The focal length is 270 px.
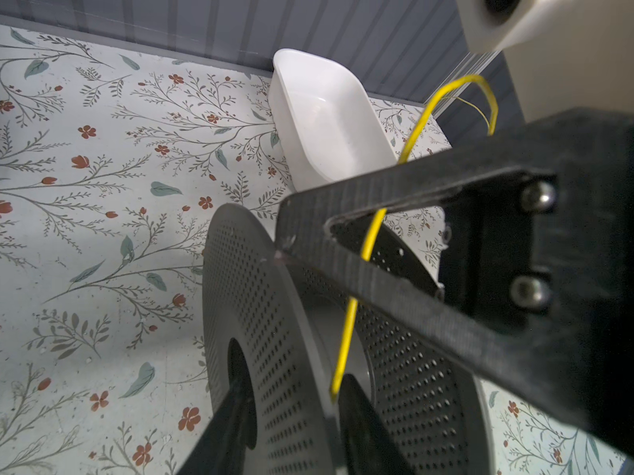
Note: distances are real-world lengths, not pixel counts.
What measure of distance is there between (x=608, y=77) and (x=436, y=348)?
91mm

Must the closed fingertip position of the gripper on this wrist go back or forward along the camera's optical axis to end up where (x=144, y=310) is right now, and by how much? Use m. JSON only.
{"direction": "forward", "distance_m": 0.133}

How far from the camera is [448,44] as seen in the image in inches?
24.28

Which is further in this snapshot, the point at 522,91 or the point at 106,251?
the point at 106,251

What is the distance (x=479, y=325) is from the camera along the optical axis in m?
0.07

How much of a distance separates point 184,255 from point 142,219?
0.06 meters

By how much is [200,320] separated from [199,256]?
0.06m

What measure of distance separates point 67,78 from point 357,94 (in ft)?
1.31

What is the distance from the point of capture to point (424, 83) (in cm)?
69.6

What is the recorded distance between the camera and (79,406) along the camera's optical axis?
7.12 inches

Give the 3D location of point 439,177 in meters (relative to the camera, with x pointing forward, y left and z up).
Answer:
(0.071, -0.031, 0.014)

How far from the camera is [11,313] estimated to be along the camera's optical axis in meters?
0.18

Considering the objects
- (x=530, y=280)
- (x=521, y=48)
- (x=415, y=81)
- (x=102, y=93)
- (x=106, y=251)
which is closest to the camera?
(x=530, y=280)

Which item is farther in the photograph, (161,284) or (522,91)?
(161,284)

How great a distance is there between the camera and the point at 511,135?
0.07 m

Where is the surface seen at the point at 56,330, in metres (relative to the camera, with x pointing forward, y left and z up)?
(0.191, 0.205, -0.068)

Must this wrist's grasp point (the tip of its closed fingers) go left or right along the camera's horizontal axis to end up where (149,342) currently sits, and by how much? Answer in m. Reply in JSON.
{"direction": "left", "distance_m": 0.136}

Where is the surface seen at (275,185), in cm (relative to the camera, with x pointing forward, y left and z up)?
(36.3, 5.8, 6.7)

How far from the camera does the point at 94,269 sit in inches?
8.68

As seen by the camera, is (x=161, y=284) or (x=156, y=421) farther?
(x=161, y=284)

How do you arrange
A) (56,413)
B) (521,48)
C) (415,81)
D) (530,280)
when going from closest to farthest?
1. (530,280)
2. (521,48)
3. (56,413)
4. (415,81)

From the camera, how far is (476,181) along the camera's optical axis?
70 millimetres

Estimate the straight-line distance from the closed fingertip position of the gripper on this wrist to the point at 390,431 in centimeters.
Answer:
11.8

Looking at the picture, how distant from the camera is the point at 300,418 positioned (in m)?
0.08

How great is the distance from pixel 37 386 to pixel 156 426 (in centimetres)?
8.8

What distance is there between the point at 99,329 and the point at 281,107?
1.045ft

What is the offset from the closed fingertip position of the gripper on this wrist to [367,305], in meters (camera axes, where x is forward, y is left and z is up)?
(-0.019, -0.023, 0.034)
